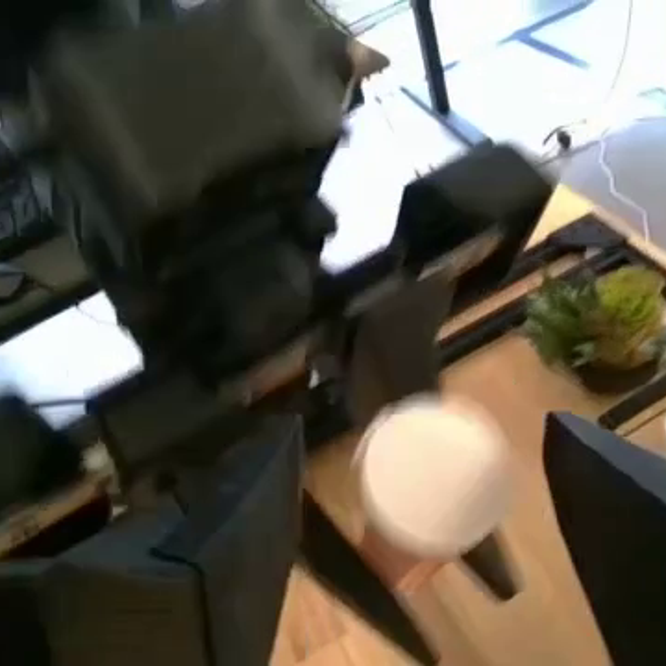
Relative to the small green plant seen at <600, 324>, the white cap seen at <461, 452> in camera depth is closer.
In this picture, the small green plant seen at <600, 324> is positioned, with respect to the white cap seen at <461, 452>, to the right.
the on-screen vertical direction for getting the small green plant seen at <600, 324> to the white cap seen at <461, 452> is down
